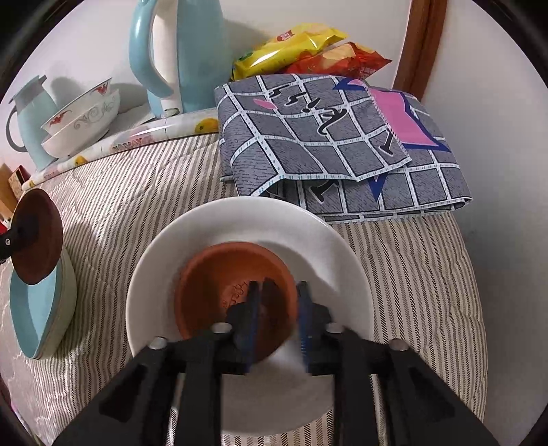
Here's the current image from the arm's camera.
Am I right that pixel (x=334, y=369) is closer to the camera than pixel (x=121, y=100), or not? Write 1 for yes and 0 for no. 1
Please report the distance between the lens and pixel (x=376, y=136). Round it. Reply in plain English. I'd estimate 18cm.
Tell me how far into the scene pixel (x=414, y=236) sits, measured from the camera. Round it. Reply in plain English. Around 18cm.
Say how far pixel (x=382, y=254) is from pixel (x=414, y=236). Round it. Reply in plain English. Close to 5cm.
